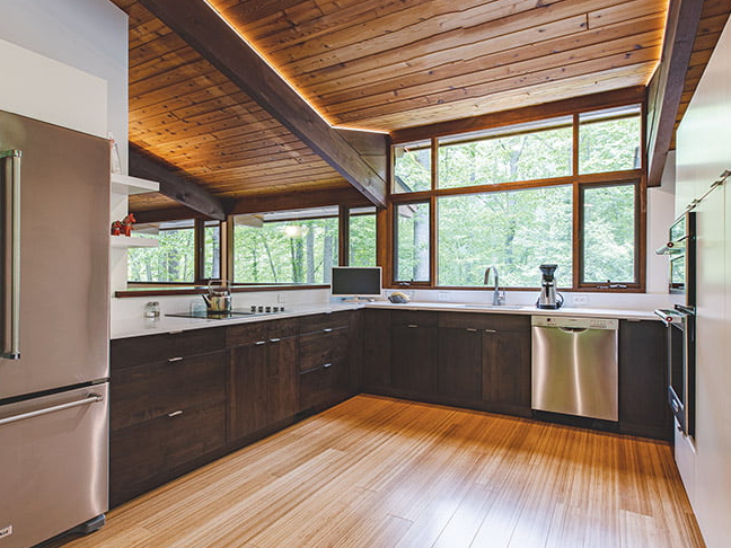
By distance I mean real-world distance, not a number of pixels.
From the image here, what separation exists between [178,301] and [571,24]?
3415 mm

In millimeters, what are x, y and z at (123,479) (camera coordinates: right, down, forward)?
(-1262, 1075, 2271)

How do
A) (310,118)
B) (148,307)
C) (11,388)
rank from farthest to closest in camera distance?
(310,118) → (148,307) → (11,388)

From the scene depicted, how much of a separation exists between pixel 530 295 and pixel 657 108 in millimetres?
1889

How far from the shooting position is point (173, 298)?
10.7 feet

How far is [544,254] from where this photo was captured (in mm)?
4524

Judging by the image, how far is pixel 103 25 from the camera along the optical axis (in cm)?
292

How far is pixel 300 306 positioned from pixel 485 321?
6.04ft

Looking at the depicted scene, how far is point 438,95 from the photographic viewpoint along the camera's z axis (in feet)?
13.9

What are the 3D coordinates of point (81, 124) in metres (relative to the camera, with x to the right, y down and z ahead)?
(-1.60, -0.84, 2.49)

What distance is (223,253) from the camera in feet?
22.7

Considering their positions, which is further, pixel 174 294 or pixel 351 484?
pixel 174 294

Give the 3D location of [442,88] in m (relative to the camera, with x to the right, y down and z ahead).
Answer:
(0.70, -1.67, 4.12)

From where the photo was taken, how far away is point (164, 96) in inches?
169

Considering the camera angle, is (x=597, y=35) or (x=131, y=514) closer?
(x=131, y=514)

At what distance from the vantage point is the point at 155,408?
243cm

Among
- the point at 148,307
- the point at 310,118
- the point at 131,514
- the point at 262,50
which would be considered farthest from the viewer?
the point at 310,118

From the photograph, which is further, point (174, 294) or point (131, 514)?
point (174, 294)

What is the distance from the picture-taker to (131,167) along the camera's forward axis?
224 inches

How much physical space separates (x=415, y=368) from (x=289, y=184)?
3.07 meters

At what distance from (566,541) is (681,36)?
266 cm

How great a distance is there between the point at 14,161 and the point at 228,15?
6.86ft

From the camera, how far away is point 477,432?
355 centimetres
